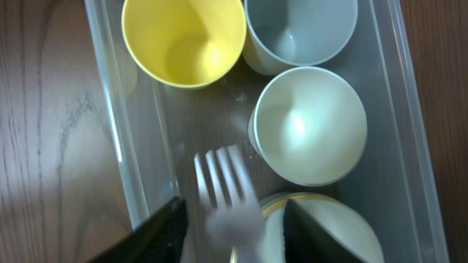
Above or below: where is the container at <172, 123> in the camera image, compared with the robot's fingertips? above
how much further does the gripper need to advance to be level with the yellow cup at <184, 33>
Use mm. 158 mm
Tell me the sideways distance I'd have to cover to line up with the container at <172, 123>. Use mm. 58 mm to the left
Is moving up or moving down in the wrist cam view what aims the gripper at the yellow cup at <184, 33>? up
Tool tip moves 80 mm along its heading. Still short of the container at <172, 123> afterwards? yes
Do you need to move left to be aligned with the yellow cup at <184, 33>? yes
